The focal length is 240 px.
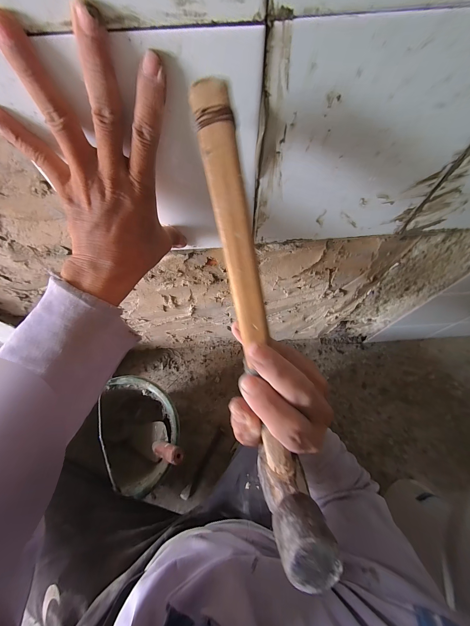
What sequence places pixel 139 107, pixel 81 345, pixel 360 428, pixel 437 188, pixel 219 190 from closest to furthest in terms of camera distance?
pixel 219 190 < pixel 139 107 < pixel 81 345 < pixel 437 188 < pixel 360 428

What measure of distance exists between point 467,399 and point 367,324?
41.2cm

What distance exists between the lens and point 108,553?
1.285 feet

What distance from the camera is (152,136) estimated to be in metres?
0.18

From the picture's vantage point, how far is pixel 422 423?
713 mm

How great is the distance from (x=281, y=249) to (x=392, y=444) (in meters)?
0.72

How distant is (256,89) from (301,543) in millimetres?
293

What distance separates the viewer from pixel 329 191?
25.7 cm

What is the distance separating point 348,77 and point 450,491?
3.158 feet

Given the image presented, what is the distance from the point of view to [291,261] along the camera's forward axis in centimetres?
39.0

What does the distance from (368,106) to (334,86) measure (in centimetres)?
3.5

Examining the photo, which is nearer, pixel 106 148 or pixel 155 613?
pixel 106 148

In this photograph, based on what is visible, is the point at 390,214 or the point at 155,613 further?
the point at 390,214

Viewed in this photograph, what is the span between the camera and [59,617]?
0.34 metres

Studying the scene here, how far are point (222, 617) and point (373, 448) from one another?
677 millimetres

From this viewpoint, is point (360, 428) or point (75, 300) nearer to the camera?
point (75, 300)

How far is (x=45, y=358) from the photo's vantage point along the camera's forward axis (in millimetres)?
190

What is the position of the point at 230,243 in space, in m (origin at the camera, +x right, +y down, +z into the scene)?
(-0.003, -0.044, 0.151)

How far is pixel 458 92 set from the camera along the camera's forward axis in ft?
0.60

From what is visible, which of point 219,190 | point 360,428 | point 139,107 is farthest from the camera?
point 360,428

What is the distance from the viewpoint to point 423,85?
0.18 metres

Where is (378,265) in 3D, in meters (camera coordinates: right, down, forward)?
(0.250, -0.083, 0.417)

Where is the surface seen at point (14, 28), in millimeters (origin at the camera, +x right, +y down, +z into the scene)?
(-127, -164, 138)
